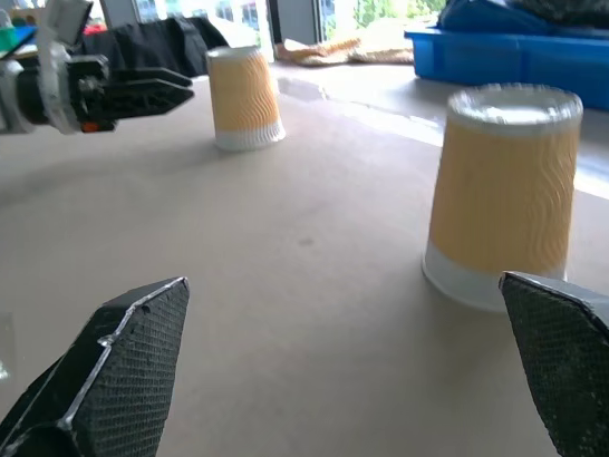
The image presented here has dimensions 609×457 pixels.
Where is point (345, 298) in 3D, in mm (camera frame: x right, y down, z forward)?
(20, 35, 220)

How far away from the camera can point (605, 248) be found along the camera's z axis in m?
0.23

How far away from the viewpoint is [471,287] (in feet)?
0.66

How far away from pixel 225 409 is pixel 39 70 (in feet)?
1.13

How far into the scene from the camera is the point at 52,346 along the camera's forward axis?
215 millimetres

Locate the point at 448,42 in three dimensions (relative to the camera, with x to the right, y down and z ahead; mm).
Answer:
(165, -212, 506)

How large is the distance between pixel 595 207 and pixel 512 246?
118 mm

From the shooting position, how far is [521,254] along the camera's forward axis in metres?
0.19

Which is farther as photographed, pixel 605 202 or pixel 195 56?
pixel 195 56

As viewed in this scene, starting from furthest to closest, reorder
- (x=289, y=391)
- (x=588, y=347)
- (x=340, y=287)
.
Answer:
(x=340, y=287)
(x=289, y=391)
(x=588, y=347)

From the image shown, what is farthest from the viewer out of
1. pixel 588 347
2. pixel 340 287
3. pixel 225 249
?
pixel 225 249

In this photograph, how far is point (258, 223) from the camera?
29.5 centimetres

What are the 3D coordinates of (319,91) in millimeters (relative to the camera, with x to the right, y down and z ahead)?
(20, -179, 581)

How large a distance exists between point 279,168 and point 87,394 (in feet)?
1.05

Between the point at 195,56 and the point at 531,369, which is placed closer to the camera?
the point at 531,369

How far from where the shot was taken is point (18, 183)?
0.41 meters

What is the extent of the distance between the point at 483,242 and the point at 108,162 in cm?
37.0

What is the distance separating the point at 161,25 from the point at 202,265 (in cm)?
105.9

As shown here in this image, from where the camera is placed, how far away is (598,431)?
6.7cm

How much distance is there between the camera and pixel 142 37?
1087mm

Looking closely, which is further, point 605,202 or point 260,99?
point 260,99

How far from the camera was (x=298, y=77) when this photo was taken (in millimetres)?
681

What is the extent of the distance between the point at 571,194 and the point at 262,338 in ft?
0.49
